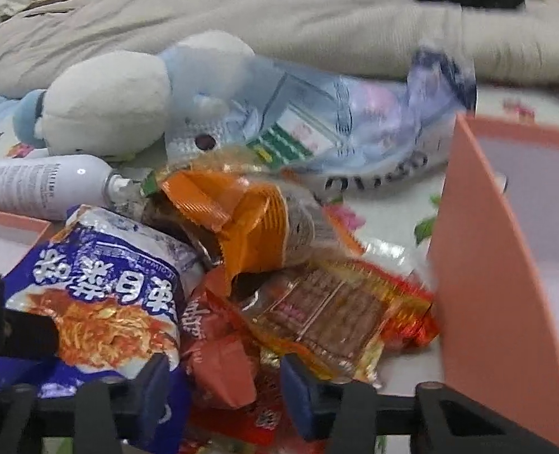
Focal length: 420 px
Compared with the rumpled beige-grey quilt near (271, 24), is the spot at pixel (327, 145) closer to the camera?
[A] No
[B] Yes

[B]

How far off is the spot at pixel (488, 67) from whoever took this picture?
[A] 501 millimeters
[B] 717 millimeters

[A]

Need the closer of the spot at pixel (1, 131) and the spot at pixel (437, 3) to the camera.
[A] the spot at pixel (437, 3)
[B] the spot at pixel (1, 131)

[B]

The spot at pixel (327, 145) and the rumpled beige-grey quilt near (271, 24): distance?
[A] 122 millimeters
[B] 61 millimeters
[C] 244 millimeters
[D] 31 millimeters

[C]

